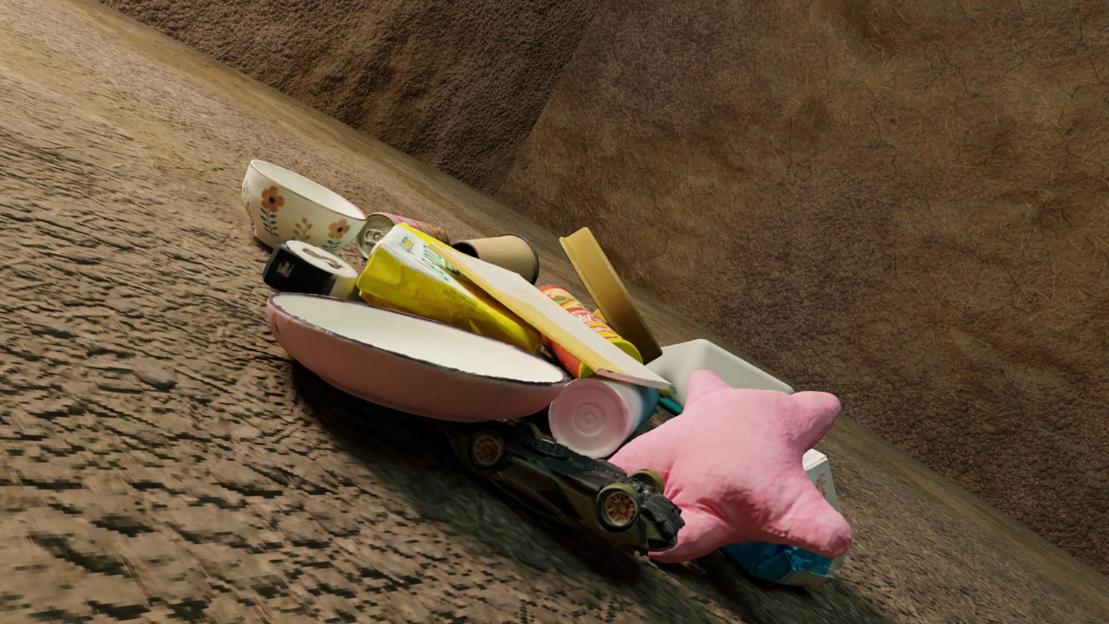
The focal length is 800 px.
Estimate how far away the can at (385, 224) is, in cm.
94.3
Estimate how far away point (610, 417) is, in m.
0.681
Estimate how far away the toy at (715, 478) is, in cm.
57.0
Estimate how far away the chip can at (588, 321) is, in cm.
92.2
